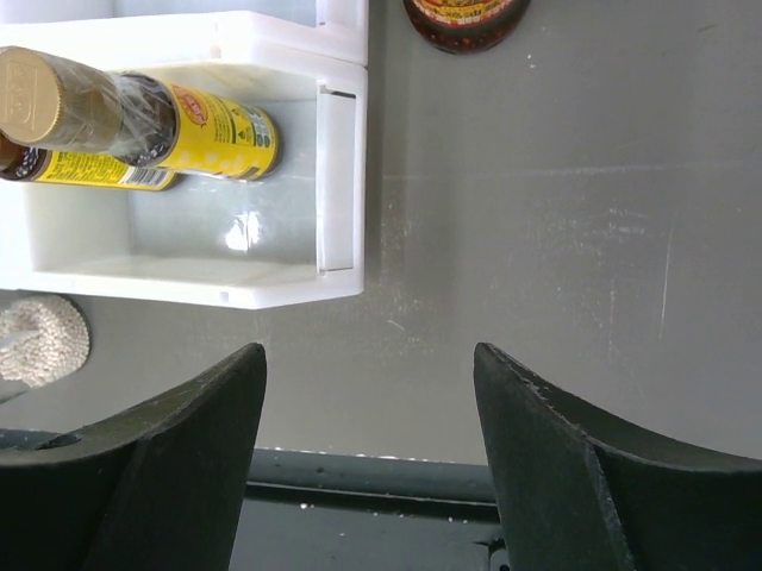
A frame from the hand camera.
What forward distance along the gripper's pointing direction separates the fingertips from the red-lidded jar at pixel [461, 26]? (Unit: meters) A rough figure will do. Approximately 0.15 meters.
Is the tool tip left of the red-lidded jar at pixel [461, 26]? yes
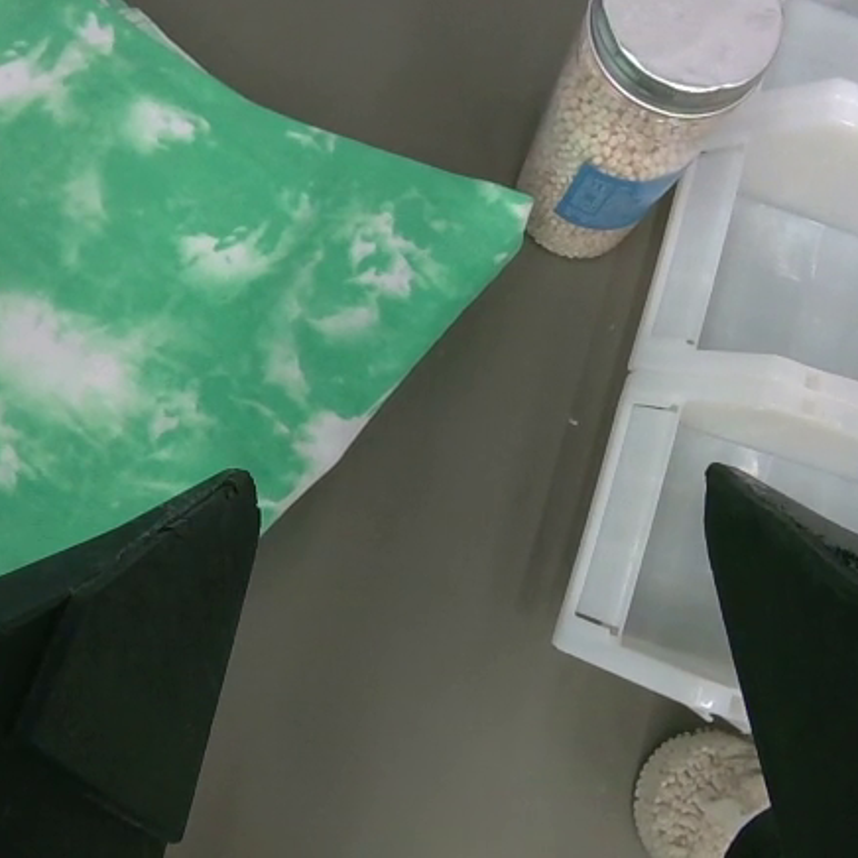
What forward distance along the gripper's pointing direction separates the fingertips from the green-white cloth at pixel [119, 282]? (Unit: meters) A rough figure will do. Approximately 0.15 meters.
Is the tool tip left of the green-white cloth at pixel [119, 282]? no
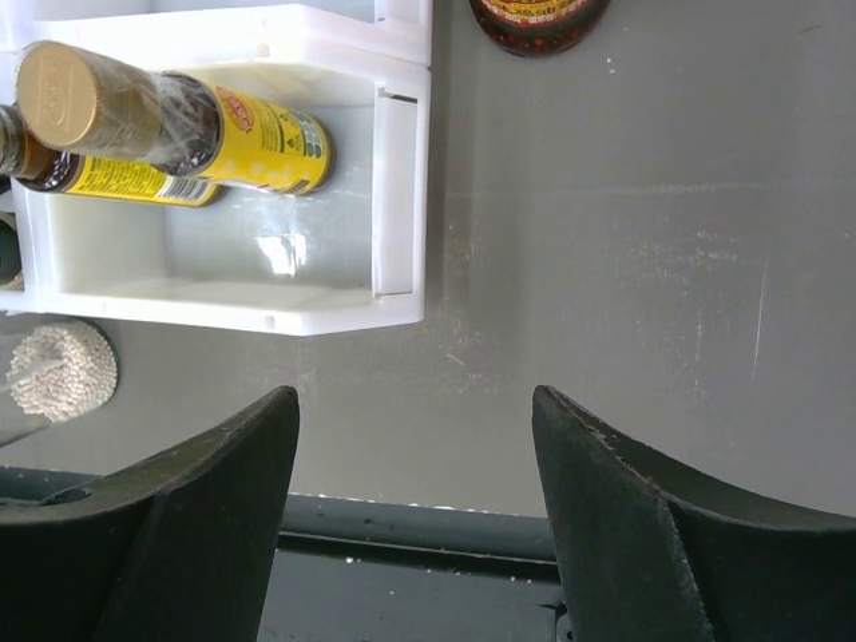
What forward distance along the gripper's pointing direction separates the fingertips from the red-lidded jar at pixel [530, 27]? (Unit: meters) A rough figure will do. Approximately 0.16 meters.
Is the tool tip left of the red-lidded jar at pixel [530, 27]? yes
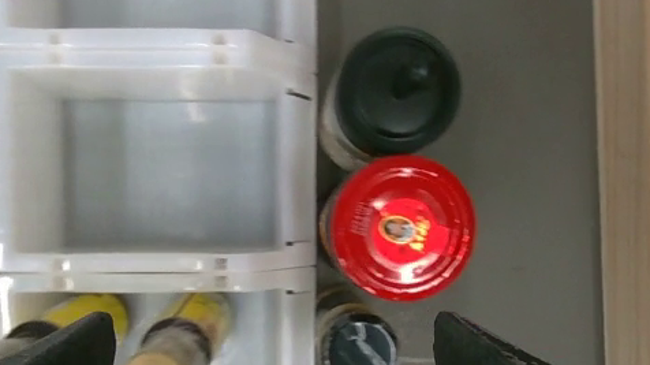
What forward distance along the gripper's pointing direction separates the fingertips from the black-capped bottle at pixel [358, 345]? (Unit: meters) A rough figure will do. Approximately 0.06 meters.
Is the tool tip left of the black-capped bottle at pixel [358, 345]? yes
